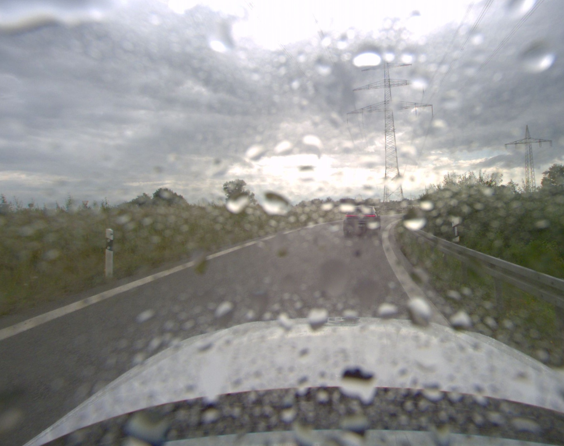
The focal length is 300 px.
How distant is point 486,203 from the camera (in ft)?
44.0

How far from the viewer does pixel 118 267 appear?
777 centimetres

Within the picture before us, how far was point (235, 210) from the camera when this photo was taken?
86.4ft

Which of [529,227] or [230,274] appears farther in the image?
[529,227]

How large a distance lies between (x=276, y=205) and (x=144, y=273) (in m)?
28.4

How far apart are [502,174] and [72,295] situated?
57.9 feet

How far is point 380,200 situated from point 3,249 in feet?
43.2

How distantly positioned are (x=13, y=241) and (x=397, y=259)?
1144 centimetres

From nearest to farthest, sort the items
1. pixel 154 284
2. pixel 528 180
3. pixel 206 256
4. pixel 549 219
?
pixel 154 284, pixel 206 256, pixel 549 219, pixel 528 180

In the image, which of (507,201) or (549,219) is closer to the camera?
(549,219)

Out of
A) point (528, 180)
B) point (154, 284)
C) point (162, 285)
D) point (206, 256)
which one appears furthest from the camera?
point (528, 180)

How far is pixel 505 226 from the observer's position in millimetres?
11835

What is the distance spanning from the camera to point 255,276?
678 centimetres

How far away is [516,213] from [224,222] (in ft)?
56.8

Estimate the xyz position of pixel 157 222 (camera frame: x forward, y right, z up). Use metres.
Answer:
(16.61, -6.15, 0.09)

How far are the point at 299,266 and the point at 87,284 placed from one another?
435 centimetres

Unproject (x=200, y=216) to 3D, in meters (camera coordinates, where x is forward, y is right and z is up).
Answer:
(19.62, -4.82, 0.41)

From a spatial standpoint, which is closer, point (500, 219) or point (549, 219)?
point (549, 219)

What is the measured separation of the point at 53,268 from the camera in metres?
10.4

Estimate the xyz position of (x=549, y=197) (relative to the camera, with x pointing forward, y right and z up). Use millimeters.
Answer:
(10725, 10870, 990)

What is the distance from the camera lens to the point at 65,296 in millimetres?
5973

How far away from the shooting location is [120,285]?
6.98m

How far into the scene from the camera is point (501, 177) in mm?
14505
